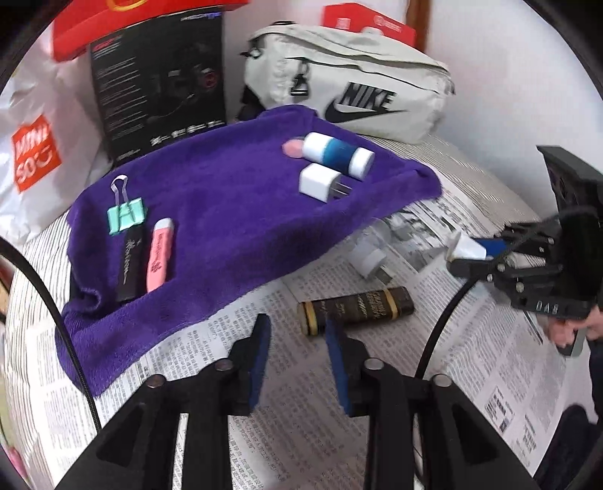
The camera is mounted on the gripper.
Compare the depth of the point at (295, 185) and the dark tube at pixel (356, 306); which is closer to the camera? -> The dark tube at pixel (356, 306).
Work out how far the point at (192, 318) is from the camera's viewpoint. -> 13.1 cm.
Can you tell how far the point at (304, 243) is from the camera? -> 15.6 cm.
